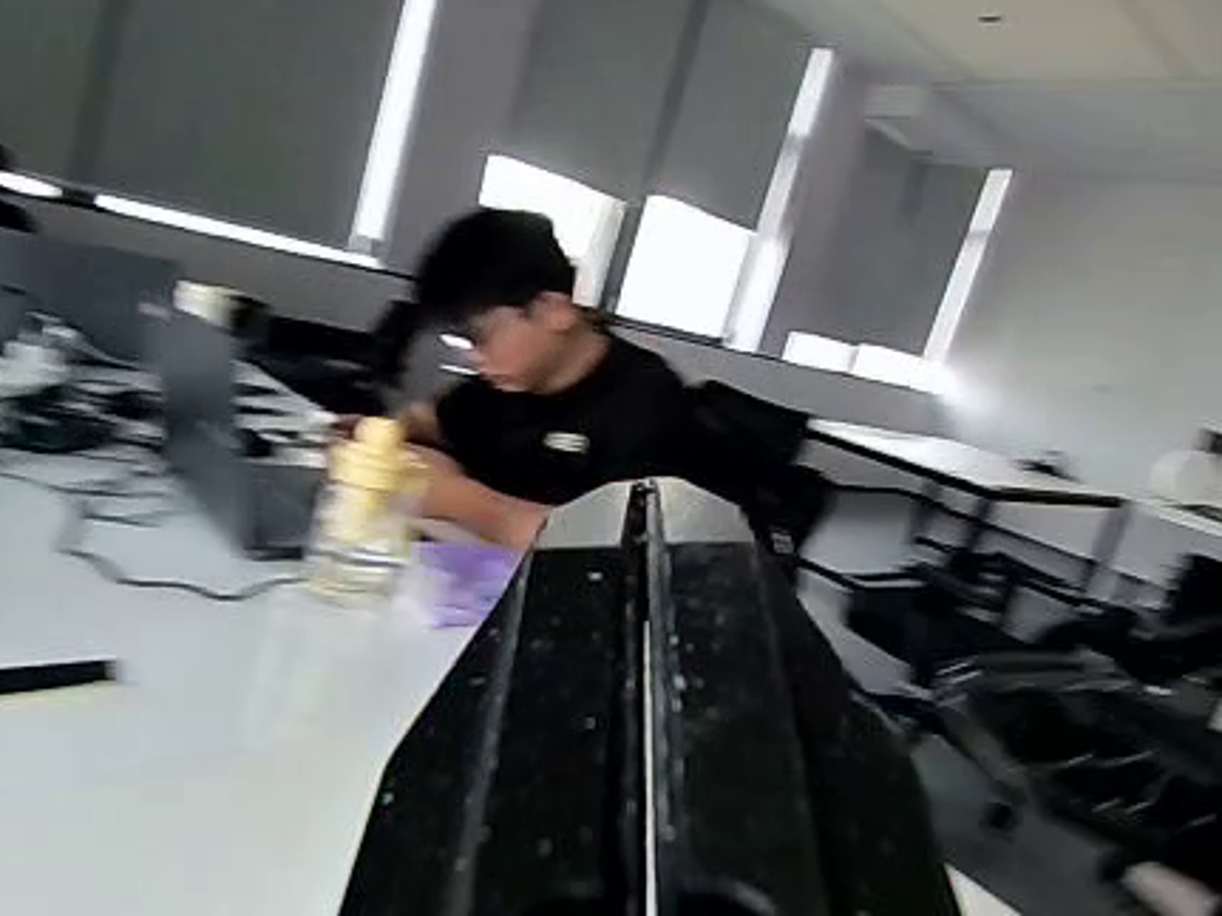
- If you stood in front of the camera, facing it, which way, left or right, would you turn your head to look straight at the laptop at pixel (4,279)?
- right
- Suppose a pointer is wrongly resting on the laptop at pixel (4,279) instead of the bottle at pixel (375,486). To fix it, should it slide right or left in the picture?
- right
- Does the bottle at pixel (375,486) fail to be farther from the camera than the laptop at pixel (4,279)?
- yes
